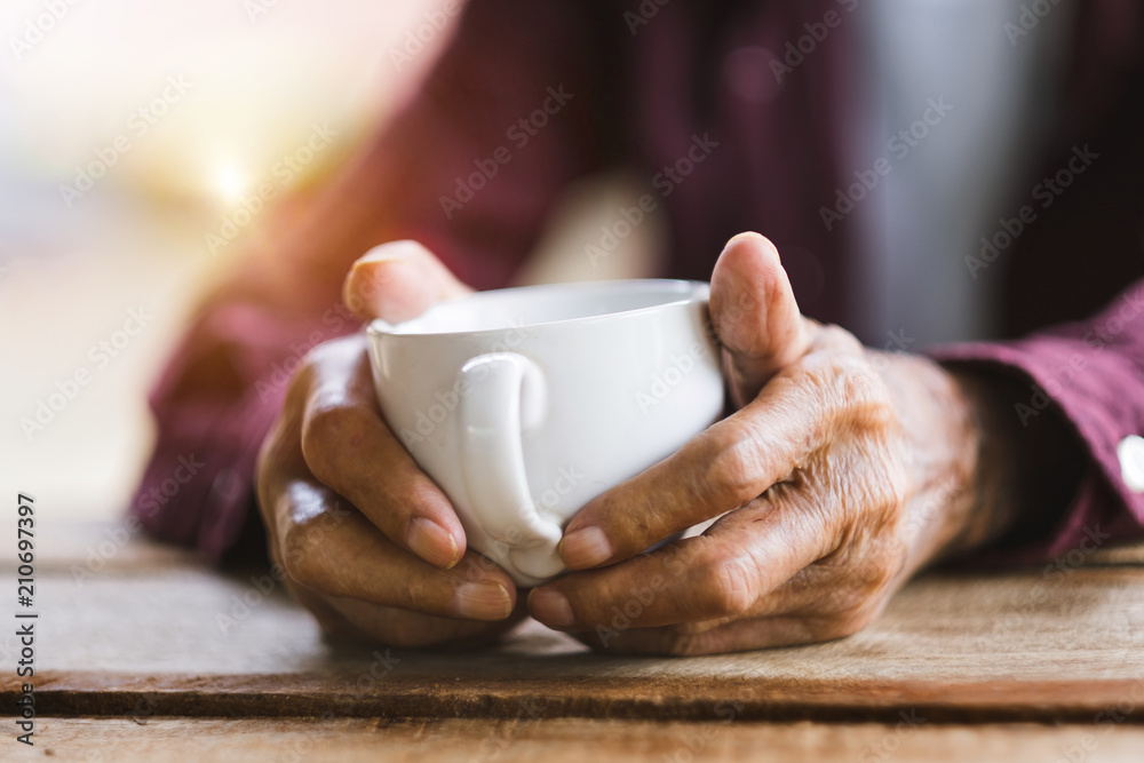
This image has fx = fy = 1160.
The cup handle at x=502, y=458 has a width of 15 mm.
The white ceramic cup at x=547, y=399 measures 82 mm across.
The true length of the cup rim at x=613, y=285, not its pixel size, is 102 mm.
